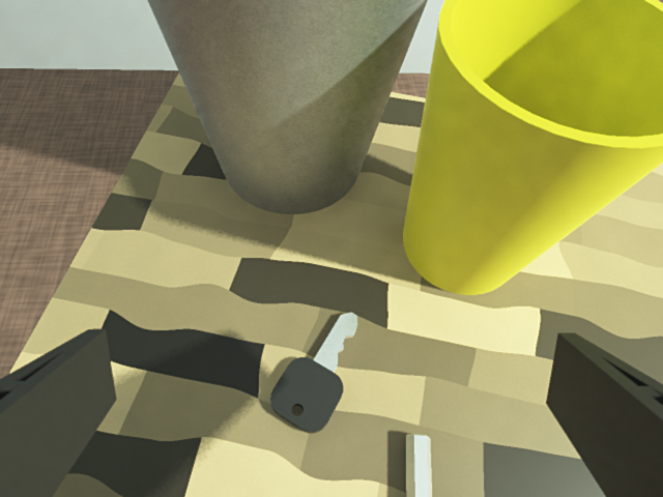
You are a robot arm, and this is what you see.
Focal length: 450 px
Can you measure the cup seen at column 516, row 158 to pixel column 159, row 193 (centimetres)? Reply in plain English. Estimated: 14.9 cm.
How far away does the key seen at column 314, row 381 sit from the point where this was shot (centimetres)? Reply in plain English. The camera is 15.5 cm from the key seen at column 314, row 381.
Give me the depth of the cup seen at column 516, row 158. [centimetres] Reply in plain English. Around 10.4 cm.
